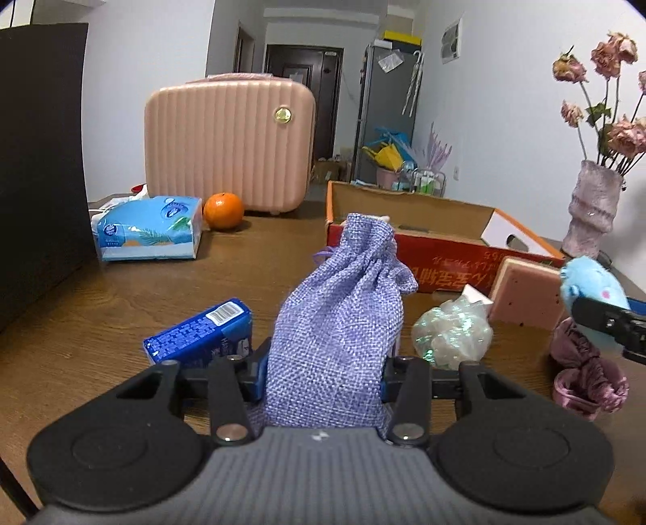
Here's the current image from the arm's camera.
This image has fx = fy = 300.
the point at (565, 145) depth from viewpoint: 30 in
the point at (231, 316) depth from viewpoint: 7 in
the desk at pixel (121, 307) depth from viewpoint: 10 in
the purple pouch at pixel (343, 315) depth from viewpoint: 5 in
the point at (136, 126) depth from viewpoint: 89 in
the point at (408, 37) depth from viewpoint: 93 in
